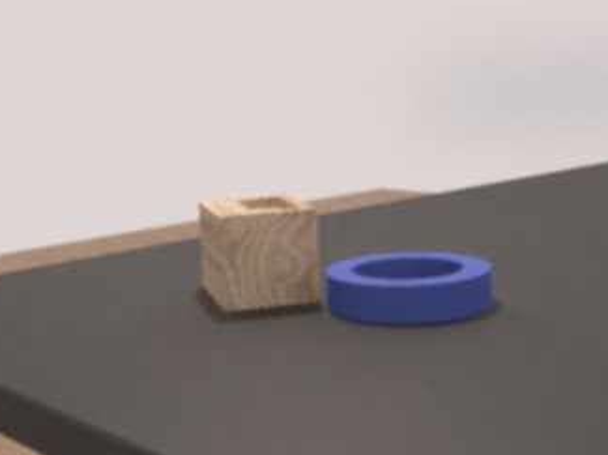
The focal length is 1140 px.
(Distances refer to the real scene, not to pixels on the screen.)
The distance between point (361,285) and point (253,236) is 0.090 m.
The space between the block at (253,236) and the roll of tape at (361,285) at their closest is 0.006 m.
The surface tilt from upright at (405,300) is 0°.
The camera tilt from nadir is 81°.
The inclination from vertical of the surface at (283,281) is 0°.
